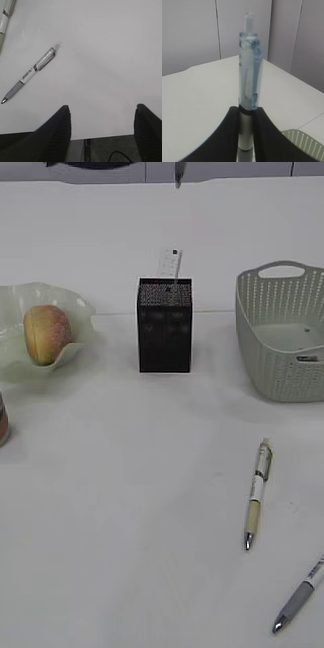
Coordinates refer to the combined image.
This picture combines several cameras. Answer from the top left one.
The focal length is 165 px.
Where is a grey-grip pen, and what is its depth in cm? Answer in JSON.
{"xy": [30, 73], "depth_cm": 30.8}
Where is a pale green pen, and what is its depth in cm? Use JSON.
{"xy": [3, 23], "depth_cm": 29.8}
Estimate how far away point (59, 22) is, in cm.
31.6
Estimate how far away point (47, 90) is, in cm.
32.3
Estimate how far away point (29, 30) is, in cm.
31.2
